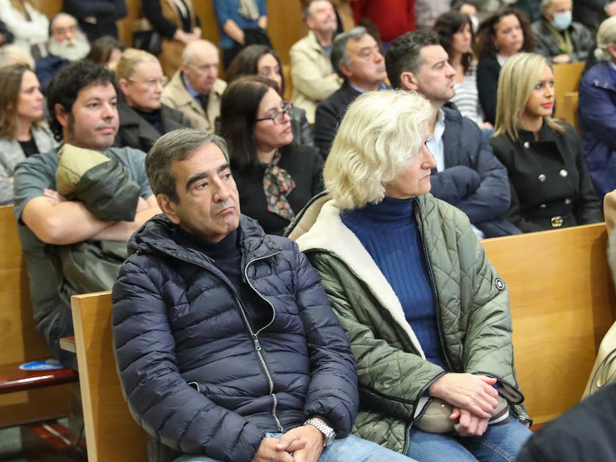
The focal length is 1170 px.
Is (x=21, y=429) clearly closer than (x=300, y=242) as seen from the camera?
No

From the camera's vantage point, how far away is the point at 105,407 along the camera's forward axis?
2529mm

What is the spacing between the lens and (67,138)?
139 inches

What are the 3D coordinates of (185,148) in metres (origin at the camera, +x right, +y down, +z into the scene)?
(-0.27, -0.18, 2.57)

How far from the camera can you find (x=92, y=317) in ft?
8.26

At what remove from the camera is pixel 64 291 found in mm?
3306

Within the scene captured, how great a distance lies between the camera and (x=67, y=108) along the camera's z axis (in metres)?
3.49

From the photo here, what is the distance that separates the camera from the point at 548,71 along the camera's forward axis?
4.18 metres

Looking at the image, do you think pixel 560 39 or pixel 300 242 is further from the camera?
pixel 560 39

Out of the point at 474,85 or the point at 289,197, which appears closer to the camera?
the point at 289,197

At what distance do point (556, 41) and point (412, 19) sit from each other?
236cm

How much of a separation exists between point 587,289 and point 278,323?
3.09ft

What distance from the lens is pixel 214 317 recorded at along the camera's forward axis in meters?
2.47

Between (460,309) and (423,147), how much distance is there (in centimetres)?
39

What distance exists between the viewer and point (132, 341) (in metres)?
2.37

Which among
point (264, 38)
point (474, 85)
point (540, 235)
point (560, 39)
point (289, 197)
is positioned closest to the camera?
point (540, 235)

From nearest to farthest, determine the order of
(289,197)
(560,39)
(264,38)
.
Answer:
(289,197) → (560,39) → (264,38)

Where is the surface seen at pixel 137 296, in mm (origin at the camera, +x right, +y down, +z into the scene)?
(-354, 135, 2408)

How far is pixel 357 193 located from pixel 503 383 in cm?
55

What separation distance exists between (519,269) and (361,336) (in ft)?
1.78

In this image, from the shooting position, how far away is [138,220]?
3355mm

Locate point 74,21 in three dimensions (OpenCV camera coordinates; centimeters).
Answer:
(-166, -149, 824)

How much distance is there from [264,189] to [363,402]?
3.98 feet
